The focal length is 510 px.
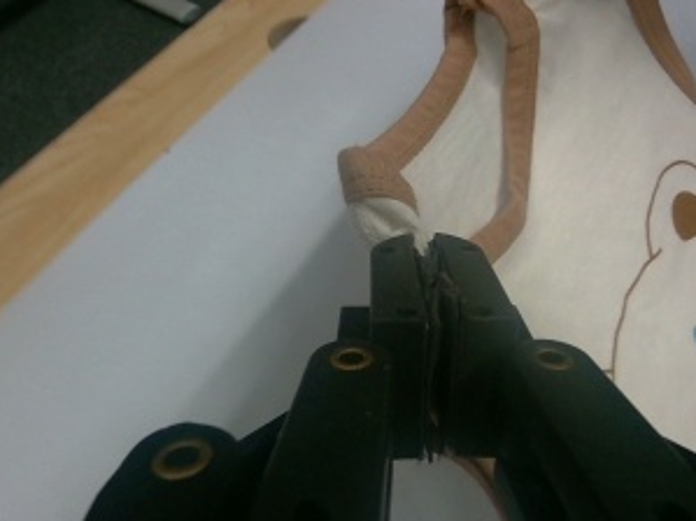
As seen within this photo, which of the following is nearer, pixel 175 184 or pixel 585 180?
pixel 585 180

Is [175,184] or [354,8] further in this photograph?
[354,8]

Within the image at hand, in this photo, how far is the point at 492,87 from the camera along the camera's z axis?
169mm

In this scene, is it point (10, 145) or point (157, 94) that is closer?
point (157, 94)

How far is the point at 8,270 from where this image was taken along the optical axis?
311mm

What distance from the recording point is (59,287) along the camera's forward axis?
0.904ft

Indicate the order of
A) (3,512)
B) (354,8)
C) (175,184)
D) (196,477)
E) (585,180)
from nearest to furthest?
(196,477)
(585,180)
(3,512)
(175,184)
(354,8)

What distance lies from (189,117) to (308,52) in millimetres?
96

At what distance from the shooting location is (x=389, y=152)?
0.459 ft

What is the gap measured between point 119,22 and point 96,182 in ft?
4.656

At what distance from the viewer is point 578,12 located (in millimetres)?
181

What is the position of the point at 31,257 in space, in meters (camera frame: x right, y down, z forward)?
(-0.191, -0.002, 0.315)

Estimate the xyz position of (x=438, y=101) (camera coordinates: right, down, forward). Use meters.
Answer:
(0.028, -0.050, 0.156)

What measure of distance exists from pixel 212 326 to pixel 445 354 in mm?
189

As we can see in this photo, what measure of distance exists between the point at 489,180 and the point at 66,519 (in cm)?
21.8

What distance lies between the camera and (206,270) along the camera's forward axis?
270 millimetres

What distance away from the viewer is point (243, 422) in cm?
22.7

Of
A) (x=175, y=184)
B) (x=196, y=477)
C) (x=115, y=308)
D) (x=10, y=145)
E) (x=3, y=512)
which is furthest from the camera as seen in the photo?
(x=10, y=145)

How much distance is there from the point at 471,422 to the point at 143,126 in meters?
0.350

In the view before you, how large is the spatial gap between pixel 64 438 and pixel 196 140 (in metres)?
0.182

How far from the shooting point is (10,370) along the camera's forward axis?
0.253 meters

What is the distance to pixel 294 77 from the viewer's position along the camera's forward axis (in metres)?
0.345

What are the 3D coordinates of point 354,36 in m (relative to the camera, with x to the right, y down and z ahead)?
(0.006, -0.161, 0.362)
